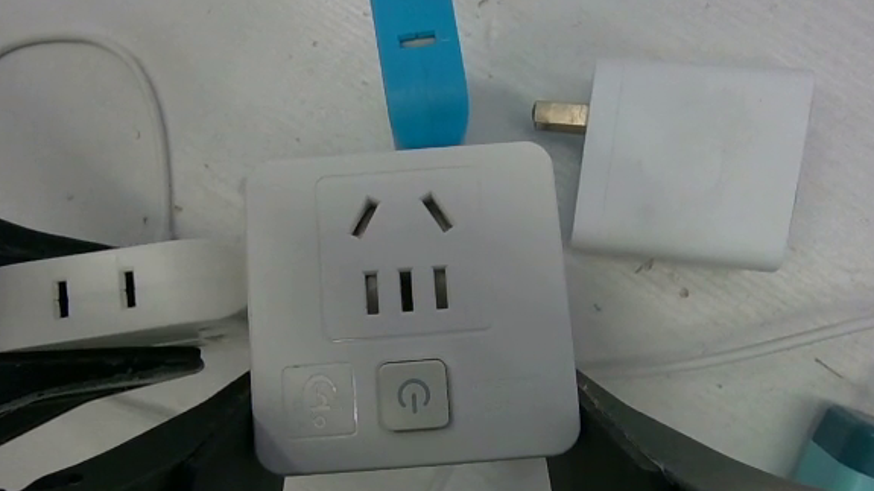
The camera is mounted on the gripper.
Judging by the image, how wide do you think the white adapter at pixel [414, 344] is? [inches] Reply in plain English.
2.2 in, roughly.
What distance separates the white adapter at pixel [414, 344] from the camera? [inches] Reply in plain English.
Estimated at 4.2 in.
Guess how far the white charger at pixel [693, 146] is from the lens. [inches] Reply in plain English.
Close to 6.2 in.
